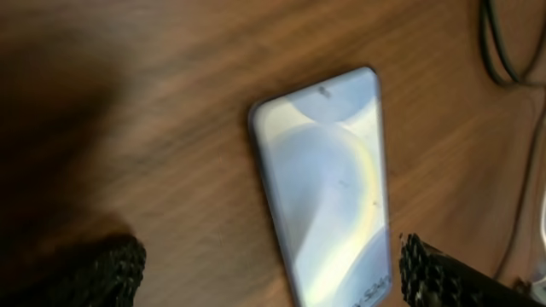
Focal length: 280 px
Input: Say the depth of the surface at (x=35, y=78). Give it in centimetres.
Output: Around 7.4 centimetres
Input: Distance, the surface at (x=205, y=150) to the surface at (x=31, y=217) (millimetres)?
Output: Around 55 millimetres
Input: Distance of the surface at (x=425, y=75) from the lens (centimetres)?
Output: Around 18.1 centimetres
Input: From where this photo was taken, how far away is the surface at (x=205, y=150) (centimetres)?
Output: Around 10.5 centimetres
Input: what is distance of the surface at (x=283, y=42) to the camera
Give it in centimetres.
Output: Around 11.5 centimetres
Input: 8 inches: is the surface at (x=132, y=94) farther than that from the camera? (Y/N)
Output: N
